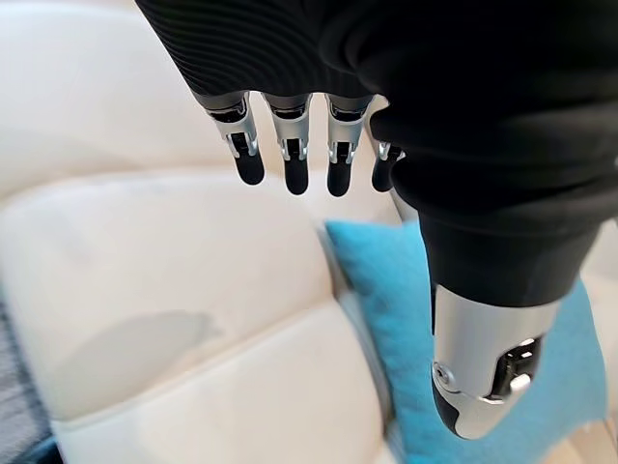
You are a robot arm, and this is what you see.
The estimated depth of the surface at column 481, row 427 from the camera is 0.092 m.
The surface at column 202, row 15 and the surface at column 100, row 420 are 0.299 m apart.
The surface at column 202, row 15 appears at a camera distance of 0.063 m.
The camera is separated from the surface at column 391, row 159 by 0.148 m.
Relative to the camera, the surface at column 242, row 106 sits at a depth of 0.126 m.
